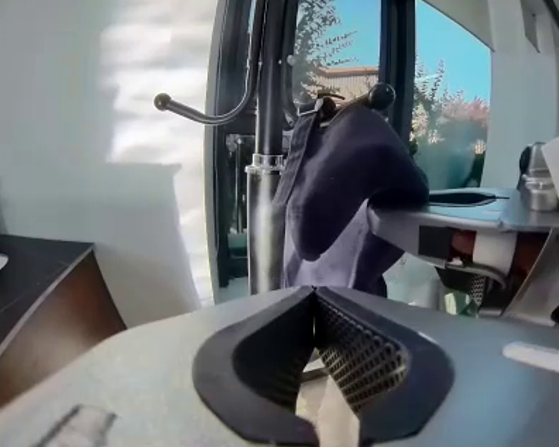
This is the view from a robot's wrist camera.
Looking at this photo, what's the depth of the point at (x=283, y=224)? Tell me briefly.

It's 26.0 centimeters away.

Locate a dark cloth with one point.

(x=340, y=181)

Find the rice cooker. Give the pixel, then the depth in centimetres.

I don't see a rice cooker.

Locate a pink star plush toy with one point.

I'd need a view that shows the pink star plush toy, and this one doesn't.

